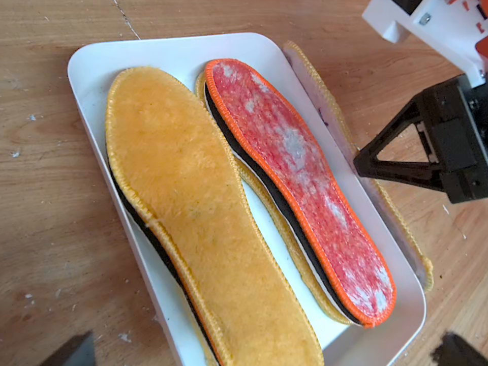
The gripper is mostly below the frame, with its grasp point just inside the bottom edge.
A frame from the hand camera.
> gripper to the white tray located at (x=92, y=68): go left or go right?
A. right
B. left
B. left
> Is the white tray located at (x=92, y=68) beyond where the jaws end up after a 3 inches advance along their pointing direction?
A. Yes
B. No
A. Yes
